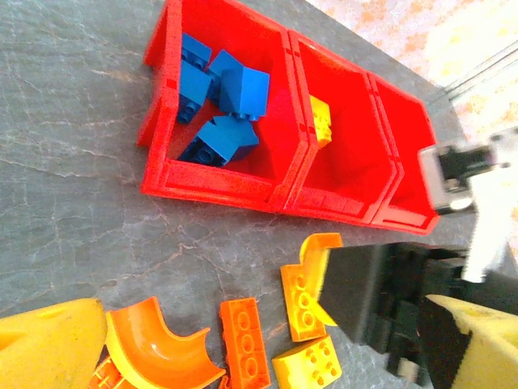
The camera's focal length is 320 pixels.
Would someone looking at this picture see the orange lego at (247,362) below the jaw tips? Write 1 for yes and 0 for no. 1.
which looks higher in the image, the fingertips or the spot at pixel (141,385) In the image, the fingertips appear higher than the spot at pixel (141,385).
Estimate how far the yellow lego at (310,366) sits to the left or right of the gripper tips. Something like 4 cm right.
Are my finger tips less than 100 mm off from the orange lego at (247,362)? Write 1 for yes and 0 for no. 0
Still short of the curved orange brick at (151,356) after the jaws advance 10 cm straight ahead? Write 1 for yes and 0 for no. 0
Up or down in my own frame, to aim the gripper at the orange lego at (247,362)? It's down in the gripper's frame.
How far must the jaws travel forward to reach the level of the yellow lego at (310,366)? About 10 cm, forward only.
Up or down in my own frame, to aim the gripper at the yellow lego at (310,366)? You'd move down.
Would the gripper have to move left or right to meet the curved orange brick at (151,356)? That's left.
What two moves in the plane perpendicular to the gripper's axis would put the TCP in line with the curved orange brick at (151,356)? Move 7 cm left and 10 cm down.
